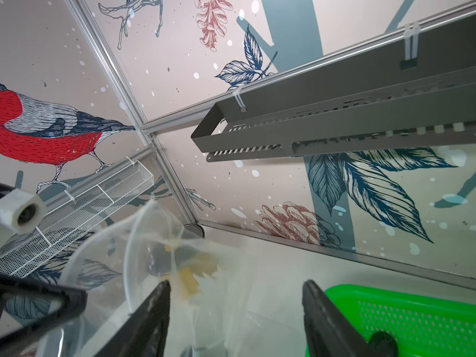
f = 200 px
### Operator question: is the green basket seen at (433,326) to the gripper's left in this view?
No.

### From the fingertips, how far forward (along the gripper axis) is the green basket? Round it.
0.11 meters.

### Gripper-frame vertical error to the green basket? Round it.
Down 0.22 meters.

